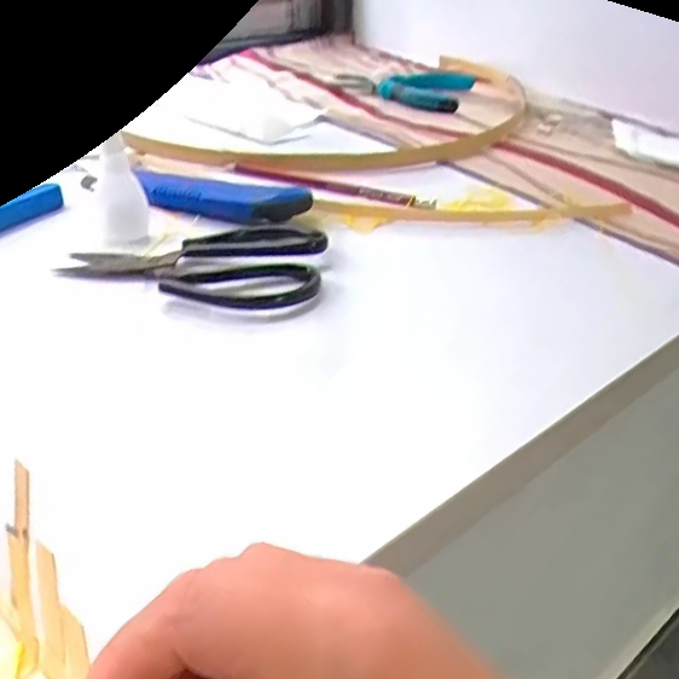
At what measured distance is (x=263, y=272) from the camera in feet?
1.30

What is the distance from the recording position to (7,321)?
0.35m

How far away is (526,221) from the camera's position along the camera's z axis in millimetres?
469

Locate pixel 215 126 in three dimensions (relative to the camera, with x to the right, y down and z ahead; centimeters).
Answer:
(-11.1, -19.2, 62.7)

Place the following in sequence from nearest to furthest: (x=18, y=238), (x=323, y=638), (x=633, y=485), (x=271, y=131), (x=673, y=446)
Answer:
(x=323, y=638) < (x=18, y=238) < (x=271, y=131) < (x=673, y=446) < (x=633, y=485)

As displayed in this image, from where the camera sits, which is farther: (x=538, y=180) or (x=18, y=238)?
(x=538, y=180)

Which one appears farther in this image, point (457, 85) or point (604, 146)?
point (457, 85)

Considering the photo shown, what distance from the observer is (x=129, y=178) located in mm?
417

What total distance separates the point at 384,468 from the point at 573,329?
9.07 inches

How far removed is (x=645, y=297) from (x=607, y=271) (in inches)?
1.21

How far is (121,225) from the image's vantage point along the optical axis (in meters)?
0.43

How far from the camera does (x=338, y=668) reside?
0.15 metres

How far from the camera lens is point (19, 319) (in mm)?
356

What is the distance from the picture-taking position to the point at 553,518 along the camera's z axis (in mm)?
1334

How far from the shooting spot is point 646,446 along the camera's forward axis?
1093mm

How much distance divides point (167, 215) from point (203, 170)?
0.09 metres

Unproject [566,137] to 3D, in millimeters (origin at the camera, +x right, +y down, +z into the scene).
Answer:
(197, -176, 607)

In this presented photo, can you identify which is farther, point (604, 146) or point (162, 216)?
point (604, 146)

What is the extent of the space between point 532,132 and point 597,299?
19.5cm

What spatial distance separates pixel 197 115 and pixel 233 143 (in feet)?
0.27

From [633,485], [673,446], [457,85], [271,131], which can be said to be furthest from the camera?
[633,485]

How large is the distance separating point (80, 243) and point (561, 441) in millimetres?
877

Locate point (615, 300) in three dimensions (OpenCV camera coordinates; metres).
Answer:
(0.193, -0.027, 0.488)
